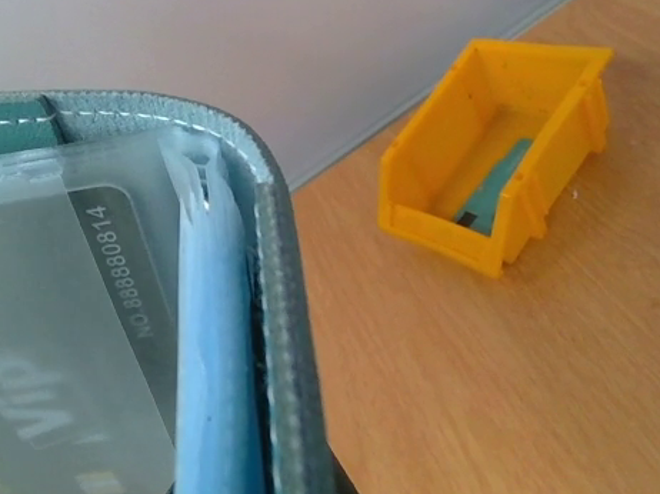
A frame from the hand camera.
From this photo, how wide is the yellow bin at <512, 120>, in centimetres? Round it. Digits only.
13

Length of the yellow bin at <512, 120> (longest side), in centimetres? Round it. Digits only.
19

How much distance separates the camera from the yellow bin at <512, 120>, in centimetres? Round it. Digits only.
51

